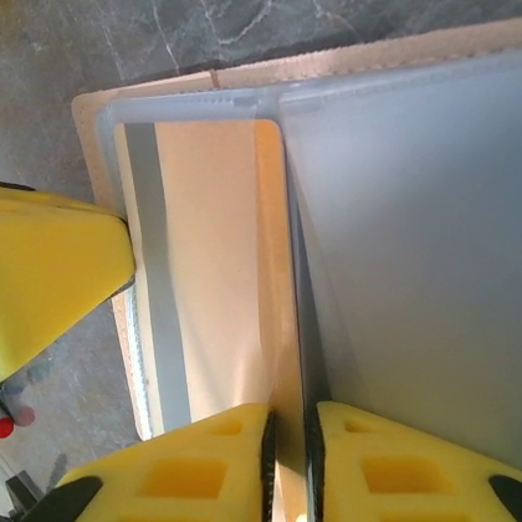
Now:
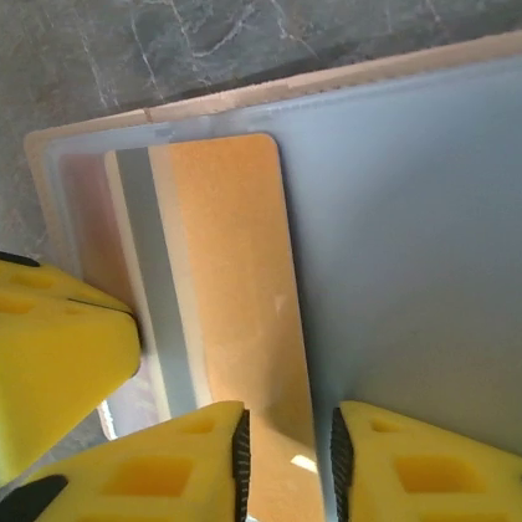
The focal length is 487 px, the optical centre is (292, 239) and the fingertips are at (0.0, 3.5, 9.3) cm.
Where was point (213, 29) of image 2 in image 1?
[240, 11]
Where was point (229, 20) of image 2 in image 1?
[257, 0]
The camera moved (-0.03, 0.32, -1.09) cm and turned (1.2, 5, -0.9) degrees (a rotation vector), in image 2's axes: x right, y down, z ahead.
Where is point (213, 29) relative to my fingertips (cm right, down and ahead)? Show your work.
In image 1: (240, 11)
Lens distortion: small
With the camera's turn undone = (240, 11) rotated by (-1.2, -5, 0.9) degrees = (201, 19)
Shift in x = 201 - 213 = -12 px
Pixels from centre = 201 - 292 = -91 px
Depth = (focal length × move right - pixels from centre × move ahead) / shift = (487 × (-0.03) - (-91) × (-1.09)) / (-12) = (-14.61 - 99.19) / (-12) = -113.8 / (-12) = 9.5 cm
Right of the camera = (x - centre x) × depth / focal length = (213 - 292) × 9.5 / 487 = -1.5 cm
Down from the camera = (y - centre y) × depth / focal length = (29 - 239) × 9.5 / 487 = -4.1 cm
From the fingertips = (right, down, depth) - fingertips = (-1.5, -4.1, 9.5) - (0.0, 3.5, 9.3) = (-1.5, -7.6, 0.2) cm
Between the fingers? no
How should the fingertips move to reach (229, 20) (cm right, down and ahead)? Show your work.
In image 1: (257, 0)
Lens distortion: small
With the camera's turn undone = (257, 0) rotated by (-1.2, -5, 0.9) degrees = (218, 9)
Shift in x = 218 - 229 = -11 px
Pixels from centre = 218 - 292 = -74 px
Depth = (focal length × move right - pixels from centre × move ahead) / shift = (487 × (-0.03) - (-74) × (-1.09)) / (-11) = (-14.61 - 80.66) / (-11) = -95.27 / (-11) = 8.7 cm
Right of the camera = (x - centre x) × depth / focal length = (229 - 292) × 8.7 / 487 = -1.1 cm
Down from the camera = (y - centre y) × depth / focal length = (20 - 239) × 8.7 / 487 = -3.9 cm
From the fingertips = (right, down, depth) - fingertips = (-1.1, -3.9, 8.7) - (0.0, 3.5, 9.3) = (-1.1, -7.4, -0.6) cm
Between the fingers? no
